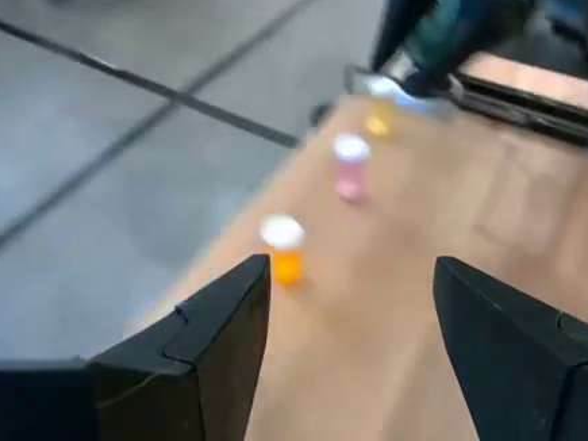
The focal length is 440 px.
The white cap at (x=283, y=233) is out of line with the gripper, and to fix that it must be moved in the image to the right.
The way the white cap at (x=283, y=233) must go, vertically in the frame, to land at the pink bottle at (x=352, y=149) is up.
